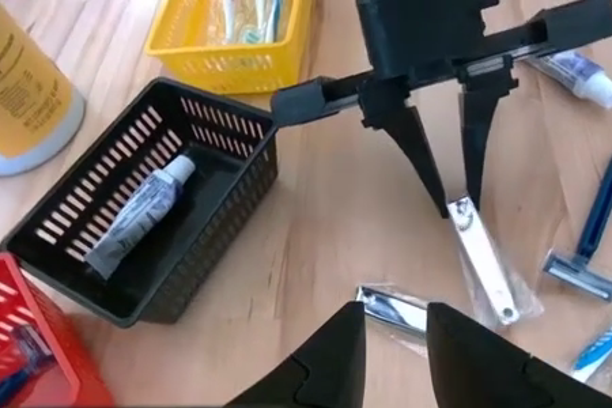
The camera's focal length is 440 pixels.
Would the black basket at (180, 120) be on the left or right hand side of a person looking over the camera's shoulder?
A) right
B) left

B

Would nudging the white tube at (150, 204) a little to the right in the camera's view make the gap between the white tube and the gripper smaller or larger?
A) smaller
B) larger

A

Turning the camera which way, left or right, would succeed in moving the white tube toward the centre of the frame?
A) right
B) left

B

